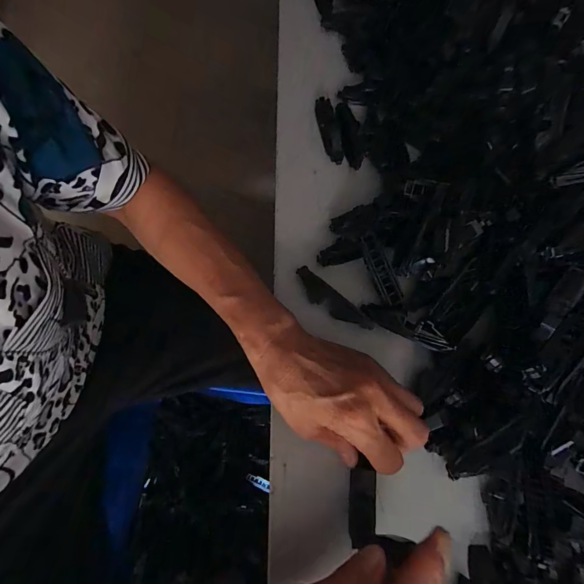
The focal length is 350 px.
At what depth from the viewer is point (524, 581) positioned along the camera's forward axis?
241 mm

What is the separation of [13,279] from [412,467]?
305mm

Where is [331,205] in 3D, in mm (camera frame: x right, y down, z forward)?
(39, -86, 341)

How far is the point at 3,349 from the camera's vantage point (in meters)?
0.206

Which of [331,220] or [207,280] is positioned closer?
[207,280]

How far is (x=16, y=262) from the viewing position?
0.206 metres

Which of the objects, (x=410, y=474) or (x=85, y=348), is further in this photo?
(x=85, y=348)

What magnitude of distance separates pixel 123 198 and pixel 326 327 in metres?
0.203

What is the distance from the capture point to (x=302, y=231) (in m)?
0.332

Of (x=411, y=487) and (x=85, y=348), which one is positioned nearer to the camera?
(x=411, y=487)

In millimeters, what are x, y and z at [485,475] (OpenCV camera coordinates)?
(149, 141, 265)

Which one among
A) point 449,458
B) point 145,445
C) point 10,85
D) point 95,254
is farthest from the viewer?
point 145,445

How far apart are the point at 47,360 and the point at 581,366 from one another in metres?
0.402

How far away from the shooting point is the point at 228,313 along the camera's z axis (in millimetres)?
269

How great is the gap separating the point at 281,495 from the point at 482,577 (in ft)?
0.500

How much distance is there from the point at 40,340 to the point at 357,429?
217mm

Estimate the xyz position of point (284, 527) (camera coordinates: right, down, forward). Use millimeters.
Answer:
(-5, 174, 256)

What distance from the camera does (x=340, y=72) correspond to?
15.86 inches

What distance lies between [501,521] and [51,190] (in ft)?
1.333

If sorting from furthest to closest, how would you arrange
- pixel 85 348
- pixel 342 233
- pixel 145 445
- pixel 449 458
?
1. pixel 145 445
2. pixel 85 348
3. pixel 342 233
4. pixel 449 458

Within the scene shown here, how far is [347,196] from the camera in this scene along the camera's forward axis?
0.341 m

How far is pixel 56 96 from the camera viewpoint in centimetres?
21.9

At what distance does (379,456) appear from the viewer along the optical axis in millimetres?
226
